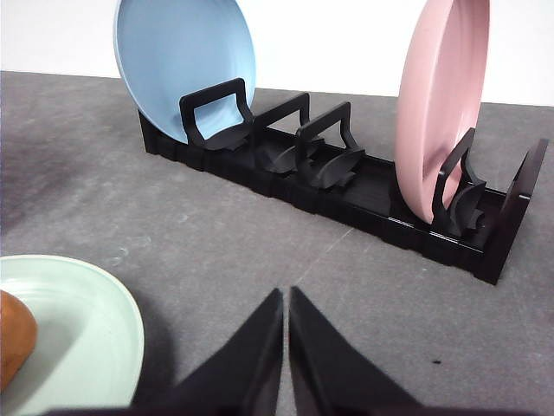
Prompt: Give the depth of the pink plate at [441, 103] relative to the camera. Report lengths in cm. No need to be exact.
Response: roughly 36 centimeters

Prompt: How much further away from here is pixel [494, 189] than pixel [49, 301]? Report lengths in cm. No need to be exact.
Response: roughly 16 centimeters

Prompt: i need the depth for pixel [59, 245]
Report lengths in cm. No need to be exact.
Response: roughly 33 centimeters

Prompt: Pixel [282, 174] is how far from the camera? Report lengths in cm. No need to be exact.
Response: roughly 41 centimeters

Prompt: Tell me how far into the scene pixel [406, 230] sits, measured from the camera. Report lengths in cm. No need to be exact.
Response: roughly 33 centimeters

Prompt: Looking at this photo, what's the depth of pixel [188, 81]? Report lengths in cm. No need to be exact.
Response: roughly 47 centimeters

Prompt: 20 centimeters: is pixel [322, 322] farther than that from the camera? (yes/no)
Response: no

